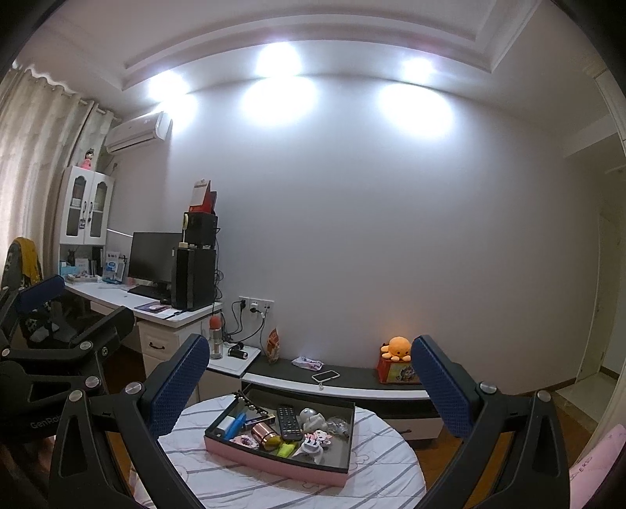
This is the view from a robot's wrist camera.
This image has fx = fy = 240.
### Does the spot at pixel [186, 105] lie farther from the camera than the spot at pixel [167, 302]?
yes

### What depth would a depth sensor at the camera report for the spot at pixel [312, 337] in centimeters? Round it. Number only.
153

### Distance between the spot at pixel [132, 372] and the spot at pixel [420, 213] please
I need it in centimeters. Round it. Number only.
253

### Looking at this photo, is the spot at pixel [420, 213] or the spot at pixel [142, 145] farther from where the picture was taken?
spot at pixel [142, 145]

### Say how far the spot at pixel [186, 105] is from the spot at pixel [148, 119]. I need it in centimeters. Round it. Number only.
37

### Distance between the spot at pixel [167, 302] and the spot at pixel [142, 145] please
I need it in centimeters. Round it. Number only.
157

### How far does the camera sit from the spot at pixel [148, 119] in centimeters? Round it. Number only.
148

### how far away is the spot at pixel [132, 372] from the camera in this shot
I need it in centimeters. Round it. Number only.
149

